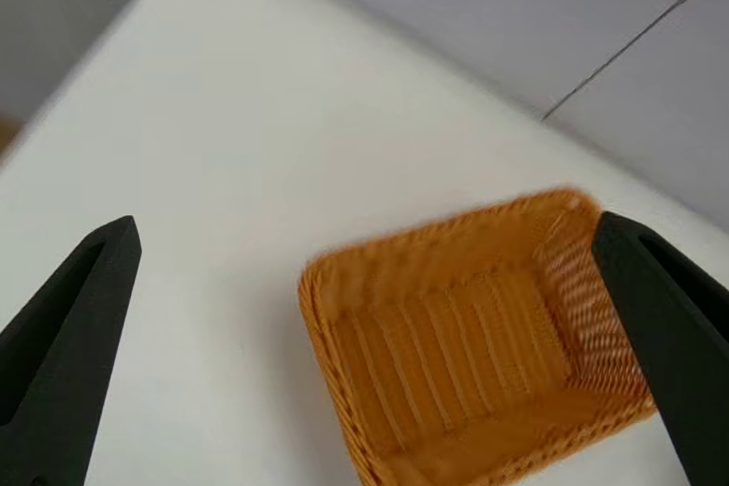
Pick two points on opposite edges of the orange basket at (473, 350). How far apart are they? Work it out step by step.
Physical size ≈ 19.6 cm
Edge pixels: (439, 221), (516, 479)
Size in pixels = √((516 - 439)² + (479 - 221)²) = 269 px
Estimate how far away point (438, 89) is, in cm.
63.4
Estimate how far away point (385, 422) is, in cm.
48.9
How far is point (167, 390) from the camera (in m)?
0.45
